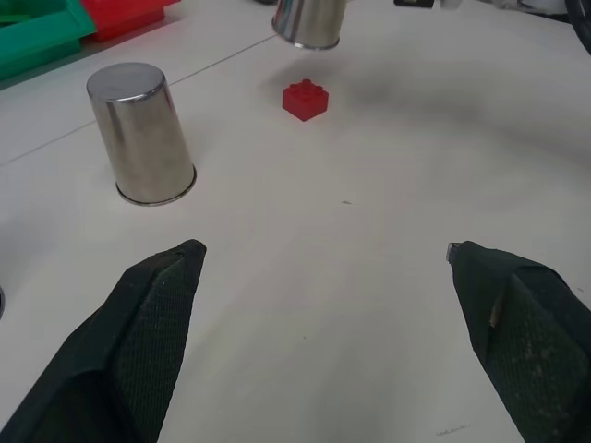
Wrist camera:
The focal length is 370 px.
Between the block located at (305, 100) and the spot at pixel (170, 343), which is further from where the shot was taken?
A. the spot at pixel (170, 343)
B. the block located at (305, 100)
B
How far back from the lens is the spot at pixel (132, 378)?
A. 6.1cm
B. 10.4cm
A
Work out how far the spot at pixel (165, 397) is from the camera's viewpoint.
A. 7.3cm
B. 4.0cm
A
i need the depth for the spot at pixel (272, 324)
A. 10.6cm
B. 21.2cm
B
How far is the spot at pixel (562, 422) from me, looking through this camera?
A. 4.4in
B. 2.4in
B
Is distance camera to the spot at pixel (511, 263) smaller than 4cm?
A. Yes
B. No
B
